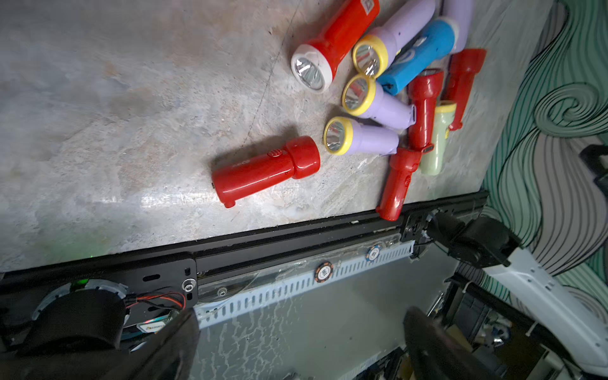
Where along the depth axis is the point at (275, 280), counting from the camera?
33.3 centimeters
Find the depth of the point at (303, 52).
21.4 centimeters
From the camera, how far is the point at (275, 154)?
23.8 centimeters
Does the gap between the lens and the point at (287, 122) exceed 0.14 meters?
yes
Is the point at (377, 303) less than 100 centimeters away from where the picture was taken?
yes
